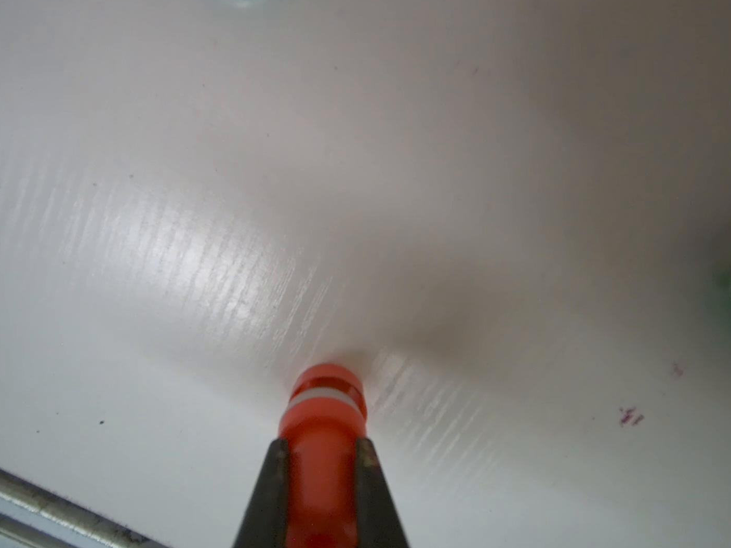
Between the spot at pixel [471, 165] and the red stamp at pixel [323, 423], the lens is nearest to the red stamp at pixel [323, 423].
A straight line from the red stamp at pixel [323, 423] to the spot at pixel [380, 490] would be 2 centimeters long.
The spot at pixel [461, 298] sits 12 centimeters from the camera.
